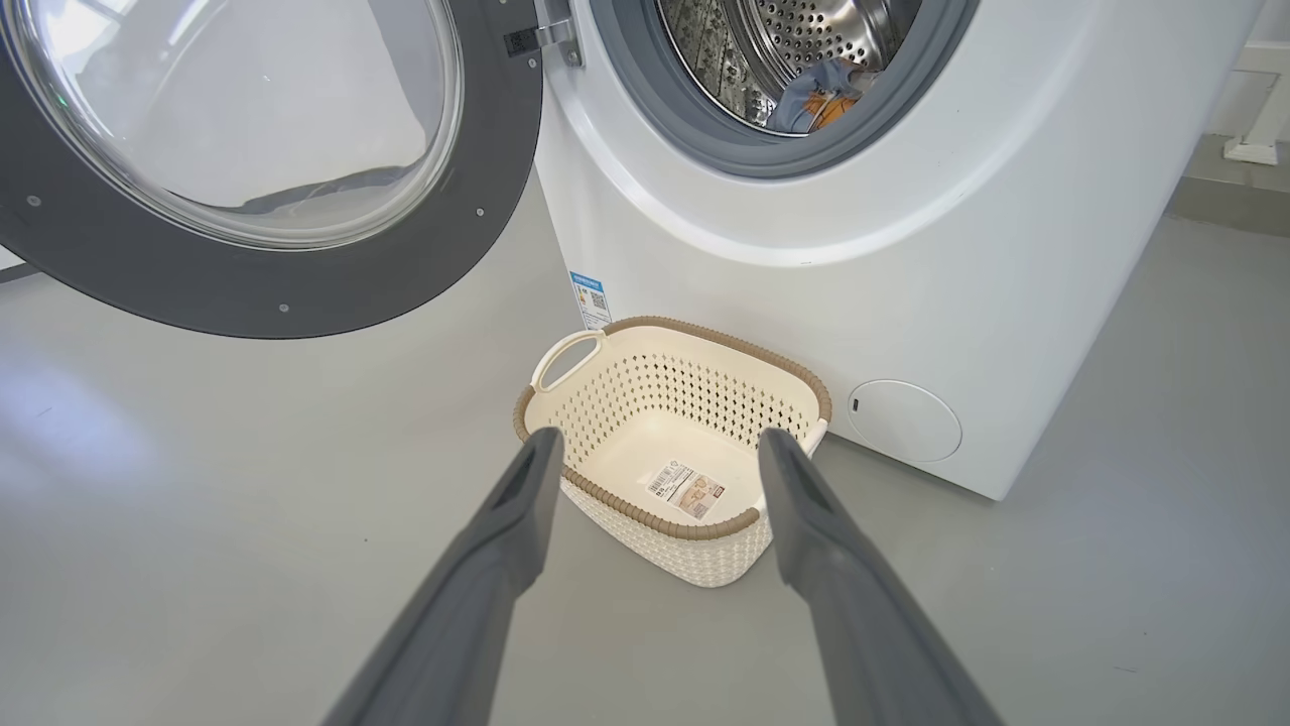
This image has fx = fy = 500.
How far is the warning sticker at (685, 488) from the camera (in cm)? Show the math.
True span ~ 7.1 cm
Edges: (659, 473), (714, 505)
Span in pixels = sqrt((714 - 659)**2 + (505 - 473)**2) = 64 px
Depth = focal length * true span / span in pixels = 500 * 7.1 / 64 = 55.5 cm
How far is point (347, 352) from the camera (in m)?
0.87
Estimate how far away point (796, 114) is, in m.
0.52
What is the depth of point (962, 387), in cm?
40.8
